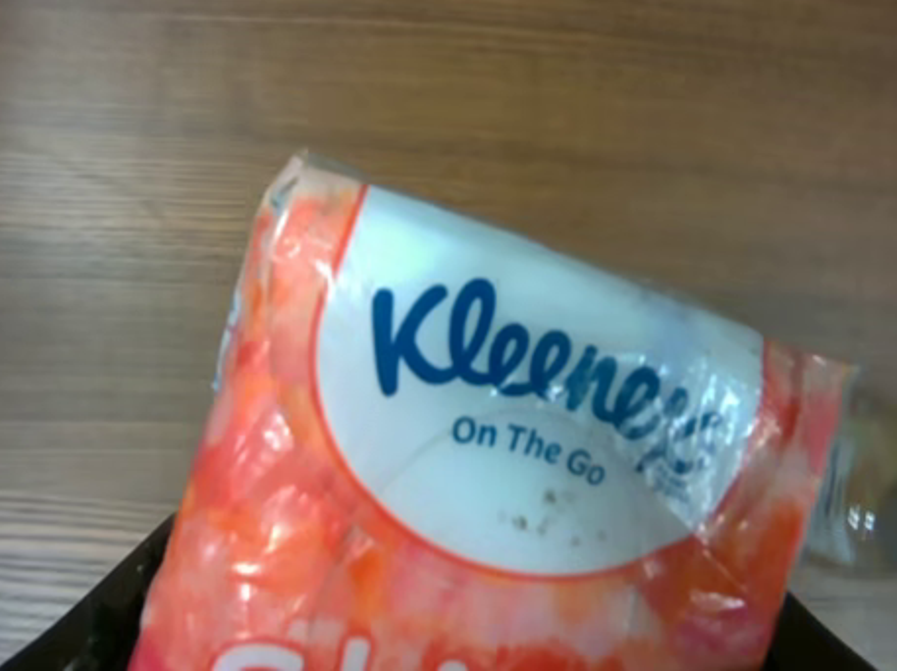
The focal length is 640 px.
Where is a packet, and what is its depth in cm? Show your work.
Pixel: (505, 477)
Edges: (213, 411), (785, 574)
Span in the image = √((785 - 213)² + (574 - 411)²) = 595 px
Physical span ≈ 5.9 cm
Depth = focal length · physical span / span in the image = 640 · 5.9 / 595 = 6.3 cm
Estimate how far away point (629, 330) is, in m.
0.063
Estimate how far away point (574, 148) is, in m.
0.301
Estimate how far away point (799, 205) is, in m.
0.310
